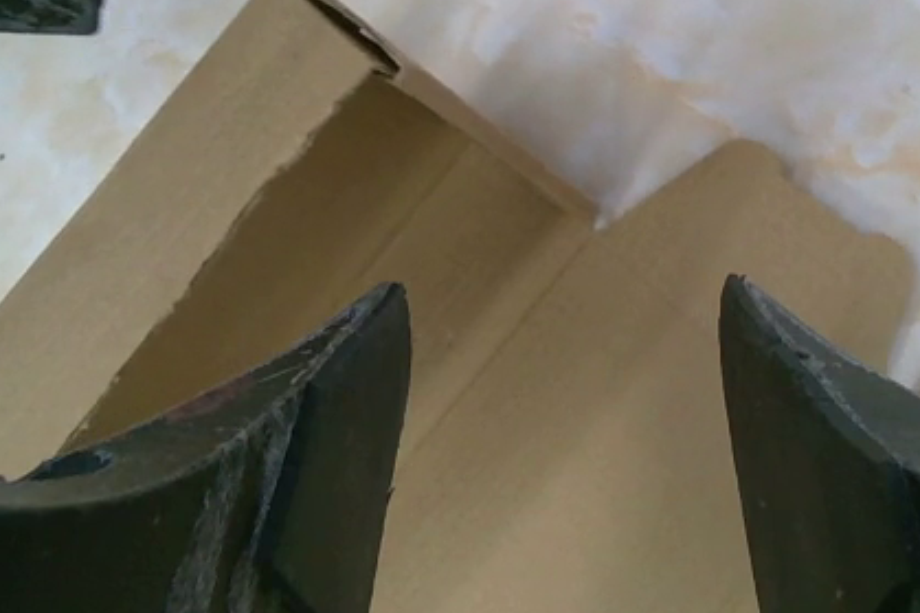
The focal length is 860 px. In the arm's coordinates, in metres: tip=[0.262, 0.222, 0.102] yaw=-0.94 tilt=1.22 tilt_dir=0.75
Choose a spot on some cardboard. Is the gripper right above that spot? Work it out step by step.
Cardboard: pixel (567, 561)
Where the gripper would land: (671, 361)
Offset right in the image ≈ -0.030 m
Offset up in the image ≈ -0.051 m
Image right, in the arm's axes = (cos(yaw), sin(yaw)) = (cos(-0.94), sin(-0.94)) = (0.590, -0.808)
Image up, in the arm's axes = (-sin(yaw), cos(yaw)) = (0.808, 0.590)
Move = offset right × image right + offset up × image up = -0.030 × (0.590, -0.808) + (-0.051) × (0.808, 0.590) = (-0.059, -0.006) m
Goal = tip + move = (0.262, 0.222) + (-0.059, -0.006) = (0.203, 0.216) m
Length of the move = √((-0.059)² + (-0.006)²) = 0.059 m
Lined up (within 0.02 m)? 0.059 ≥ 0.02, so no
